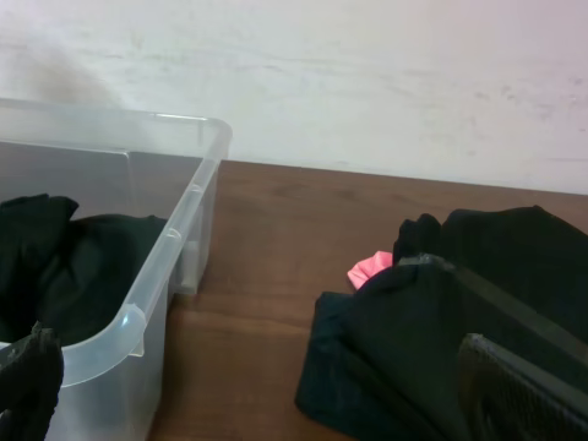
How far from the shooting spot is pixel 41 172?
0.365 m

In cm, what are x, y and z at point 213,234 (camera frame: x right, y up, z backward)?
(-9.0, -1.6, -43.7)

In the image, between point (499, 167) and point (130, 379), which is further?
point (499, 167)

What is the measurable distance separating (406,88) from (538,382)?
1.833ft

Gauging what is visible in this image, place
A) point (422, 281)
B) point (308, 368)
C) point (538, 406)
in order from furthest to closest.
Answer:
point (308, 368) → point (422, 281) → point (538, 406)

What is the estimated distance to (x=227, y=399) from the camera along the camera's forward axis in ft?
0.885

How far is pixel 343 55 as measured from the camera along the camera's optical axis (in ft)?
1.808

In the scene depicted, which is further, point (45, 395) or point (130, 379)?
point (130, 379)

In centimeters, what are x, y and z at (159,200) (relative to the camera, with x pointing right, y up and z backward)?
(-13.1, 2.0, -37.7)

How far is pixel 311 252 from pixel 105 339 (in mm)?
308

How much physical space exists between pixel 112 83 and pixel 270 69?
9.19 inches

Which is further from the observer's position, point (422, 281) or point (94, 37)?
point (94, 37)

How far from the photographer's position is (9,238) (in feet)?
0.819

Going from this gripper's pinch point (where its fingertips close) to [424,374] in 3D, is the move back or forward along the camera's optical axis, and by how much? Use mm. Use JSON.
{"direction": "forward", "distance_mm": 115}

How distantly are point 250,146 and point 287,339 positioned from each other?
36.6 cm

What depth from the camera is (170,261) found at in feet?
0.587

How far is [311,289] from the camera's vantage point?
381mm

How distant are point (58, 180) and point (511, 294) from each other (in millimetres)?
389

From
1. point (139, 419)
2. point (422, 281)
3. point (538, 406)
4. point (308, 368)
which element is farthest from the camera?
point (308, 368)

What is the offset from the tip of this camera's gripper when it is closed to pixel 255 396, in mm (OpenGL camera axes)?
(-18, -88, -180)

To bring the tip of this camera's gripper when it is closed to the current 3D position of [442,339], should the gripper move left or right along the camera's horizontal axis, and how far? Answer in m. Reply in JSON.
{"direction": "right", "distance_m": 0.088}

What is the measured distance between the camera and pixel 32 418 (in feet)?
0.262

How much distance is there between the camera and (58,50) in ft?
1.752

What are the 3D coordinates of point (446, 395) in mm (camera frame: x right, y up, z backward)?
(75, -87, -205)

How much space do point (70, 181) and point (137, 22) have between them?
0.277m

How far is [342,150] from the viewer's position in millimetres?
620

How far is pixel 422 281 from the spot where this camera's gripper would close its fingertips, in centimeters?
17.0
